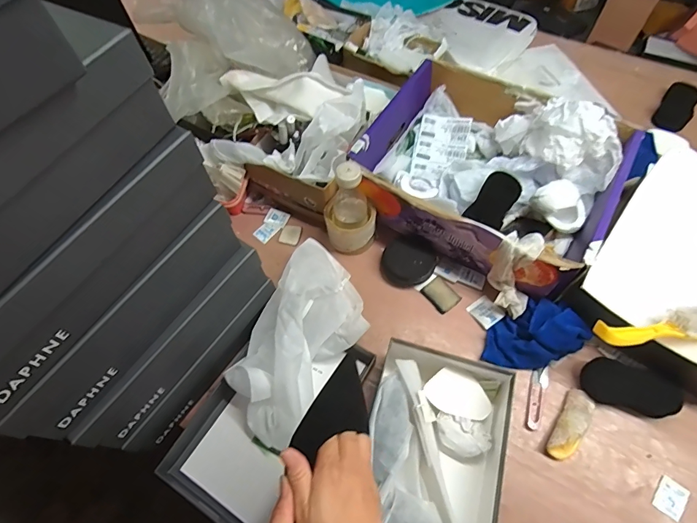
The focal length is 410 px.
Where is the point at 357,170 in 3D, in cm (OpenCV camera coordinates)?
(1.4, -14.0, 62.4)

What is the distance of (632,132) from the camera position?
0.68 m

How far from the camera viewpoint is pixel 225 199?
2.567 feet

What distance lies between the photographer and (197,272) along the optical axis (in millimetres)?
503

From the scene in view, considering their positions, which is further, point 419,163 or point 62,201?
point 419,163

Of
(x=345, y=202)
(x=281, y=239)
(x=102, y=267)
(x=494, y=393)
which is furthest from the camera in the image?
(x=281, y=239)

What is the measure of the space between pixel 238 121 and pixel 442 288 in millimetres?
505

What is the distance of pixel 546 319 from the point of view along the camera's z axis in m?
0.63

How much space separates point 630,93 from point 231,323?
990 mm

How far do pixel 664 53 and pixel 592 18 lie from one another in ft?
1.40

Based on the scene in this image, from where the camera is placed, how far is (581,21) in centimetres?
216.2

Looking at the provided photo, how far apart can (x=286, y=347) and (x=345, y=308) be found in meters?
0.11

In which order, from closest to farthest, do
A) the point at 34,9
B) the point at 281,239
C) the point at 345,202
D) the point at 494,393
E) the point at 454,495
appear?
the point at 34,9, the point at 454,495, the point at 494,393, the point at 345,202, the point at 281,239

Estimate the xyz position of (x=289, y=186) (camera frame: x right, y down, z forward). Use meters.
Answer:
(-0.110, -0.140, 0.763)

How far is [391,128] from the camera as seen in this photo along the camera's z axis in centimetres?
75.5

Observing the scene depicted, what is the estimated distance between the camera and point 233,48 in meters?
0.73

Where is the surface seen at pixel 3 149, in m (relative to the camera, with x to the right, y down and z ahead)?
(-0.222, -0.072, 0.262)

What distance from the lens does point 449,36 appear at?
99.2cm

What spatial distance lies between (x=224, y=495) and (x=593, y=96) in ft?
3.55

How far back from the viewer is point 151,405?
53.6 cm

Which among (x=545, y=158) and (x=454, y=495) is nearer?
(x=454, y=495)

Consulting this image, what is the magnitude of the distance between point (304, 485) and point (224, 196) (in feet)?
1.83
